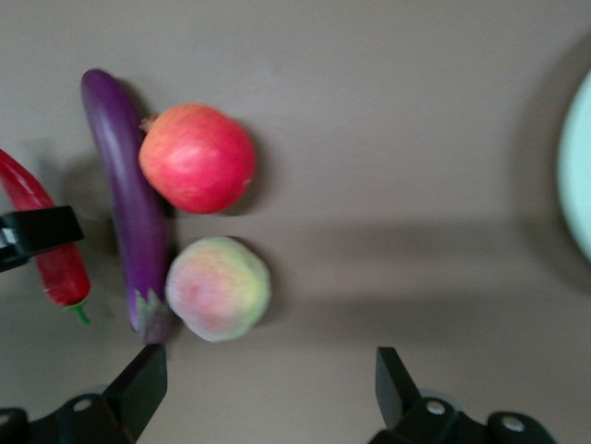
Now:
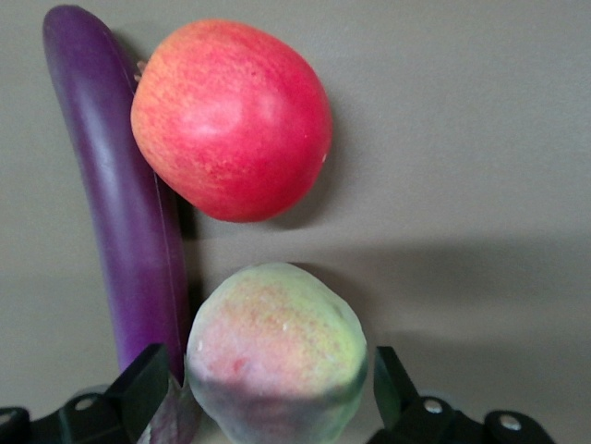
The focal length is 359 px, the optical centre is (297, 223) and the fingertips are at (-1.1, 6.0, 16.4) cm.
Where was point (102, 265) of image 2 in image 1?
[118, 233]
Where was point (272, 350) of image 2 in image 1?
[211, 282]
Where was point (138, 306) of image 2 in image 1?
[139, 257]
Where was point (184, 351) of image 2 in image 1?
[164, 283]
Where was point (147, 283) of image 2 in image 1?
[144, 244]
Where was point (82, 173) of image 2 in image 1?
[108, 178]
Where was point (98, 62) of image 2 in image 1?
[117, 113]
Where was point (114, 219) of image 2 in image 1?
[126, 207]
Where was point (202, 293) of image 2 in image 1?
[177, 251]
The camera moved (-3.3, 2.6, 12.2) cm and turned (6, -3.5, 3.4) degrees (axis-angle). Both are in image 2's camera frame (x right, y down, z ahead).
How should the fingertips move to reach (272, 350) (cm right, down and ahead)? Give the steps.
In image 1: (211, 282)
Lens distortion: small
Corrected for the turn = (211, 282) rotated by (-6, 3.5, -3.4) degrees = (237, 325)
Parallax in x = 237 - 272 = -35 px
Pixels from centre = 237 - 297 = -60 px
Depth = (focal length · move right - pixels from centre · move ahead) / parallax = (359 · (-3.3) - (-60) · 12.2) / (-35) = (-1184.7 - (-732)) / (-35) = -452.7 / (-35) = 12.9 cm
Right of the camera = (x - centre x) · depth / focal length = (272 - 297) · 12.9 / 359 = -0.9 cm
Down from the camera = (y - centre y) · depth / focal length = (350 - 223) · 12.9 / 359 = 4.6 cm
Offset = (right, down, depth) - fingertips = (-0.9, 4.6, 12.9) - (-1.1, 6.0, 16.4) = (0.2, -1.4, -3.5) cm
Between the fingers? no
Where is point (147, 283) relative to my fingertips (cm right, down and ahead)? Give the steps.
In image 1: (144, 244)
Lens distortion: small
Corrected for the turn = (144, 244) rotated by (-6, 3.5, -3.4) degrees = (170, 289)
Parallax in x = 170 - 147 = 23 px
Pixels from centre = 170 - 297 = -127 px
Depth = (focal length · move right - pixels from centre · move ahead) / parallax = (359 · (-3.3) - (-127) · 12.2) / 23 = (-1184.7 - (-1549.4)) / 23 = 364.7 / 23 = 15.9 cm
Right of the camera = (x - centre x) · depth / focal length = (147 - 297) · 15.9 / 359 = -6.6 cm
Down from the camera = (y - centre y) · depth / focal length = (283 - 223) · 15.9 / 359 = 2.7 cm
Offset = (right, down, depth) - fingertips = (-6.6, 2.7, 15.9) - (-1.1, 6.0, 16.4) = (-5.5, -3.3, -0.5) cm
Between the fingers? no
